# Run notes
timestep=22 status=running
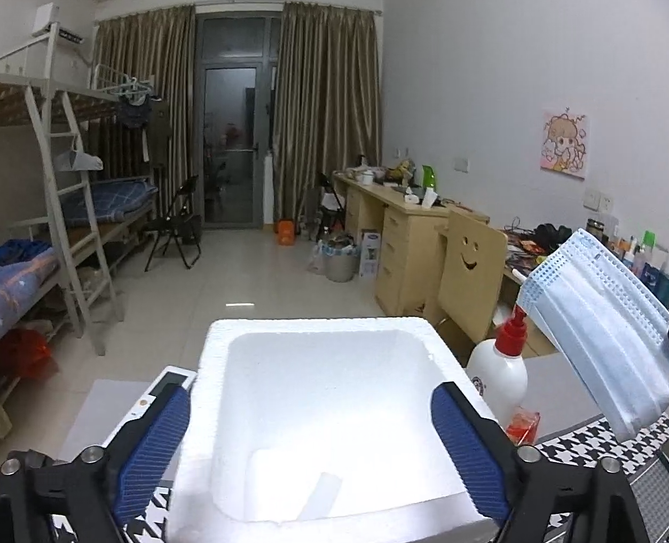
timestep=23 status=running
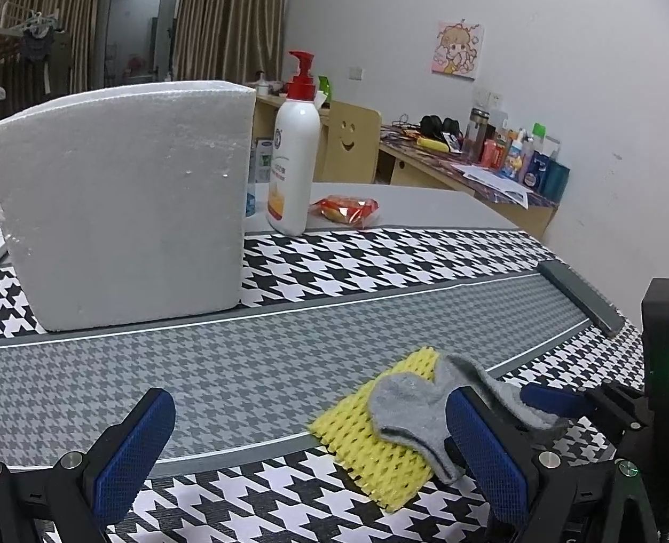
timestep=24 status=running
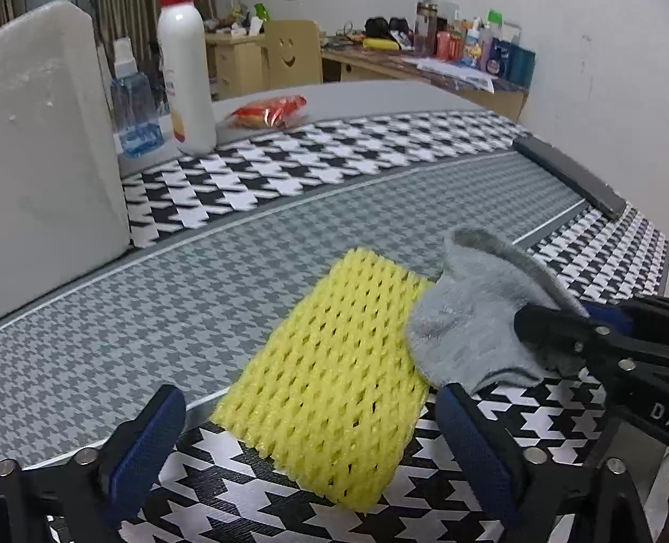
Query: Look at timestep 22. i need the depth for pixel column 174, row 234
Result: 2.71 metres.
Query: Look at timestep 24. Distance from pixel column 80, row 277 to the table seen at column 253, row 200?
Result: 0.13 metres.
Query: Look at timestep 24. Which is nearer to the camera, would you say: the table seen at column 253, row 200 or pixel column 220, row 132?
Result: The table seen at column 253, row 200.
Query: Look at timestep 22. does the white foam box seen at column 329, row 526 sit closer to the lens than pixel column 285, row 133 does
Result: Yes.
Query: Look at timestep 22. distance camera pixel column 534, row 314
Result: 0.13 metres.
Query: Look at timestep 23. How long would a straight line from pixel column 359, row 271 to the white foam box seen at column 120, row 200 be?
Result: 0.23 metres.
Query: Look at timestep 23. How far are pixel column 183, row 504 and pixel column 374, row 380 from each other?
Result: 0.13 metres.
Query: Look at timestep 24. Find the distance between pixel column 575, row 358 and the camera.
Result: 0.12 metres.
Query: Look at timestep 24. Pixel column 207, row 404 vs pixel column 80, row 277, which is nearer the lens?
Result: Pixel column 207, row 404.
